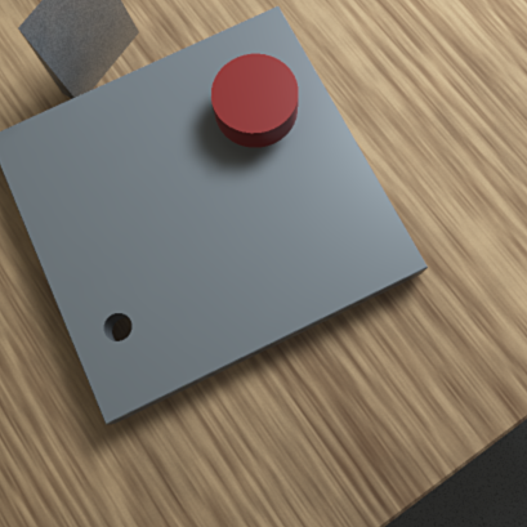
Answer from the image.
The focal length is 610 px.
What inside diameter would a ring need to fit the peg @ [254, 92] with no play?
1.9 inches
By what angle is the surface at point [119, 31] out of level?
77 deg
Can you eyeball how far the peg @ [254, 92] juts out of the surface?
0.7 inches
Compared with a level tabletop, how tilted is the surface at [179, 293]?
0 deg
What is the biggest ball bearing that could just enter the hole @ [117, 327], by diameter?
0.6 inches
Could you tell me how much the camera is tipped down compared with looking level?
76 deg
